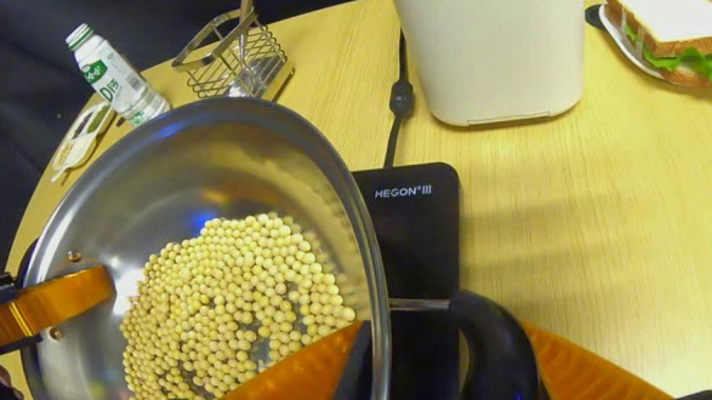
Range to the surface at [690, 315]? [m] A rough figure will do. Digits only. 0.15
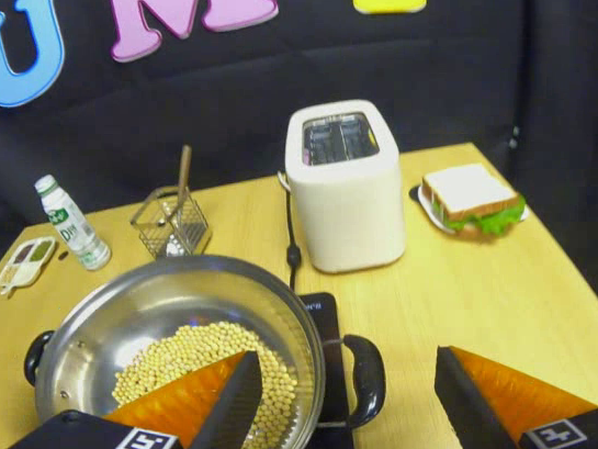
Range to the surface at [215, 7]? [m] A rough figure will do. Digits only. 0.58
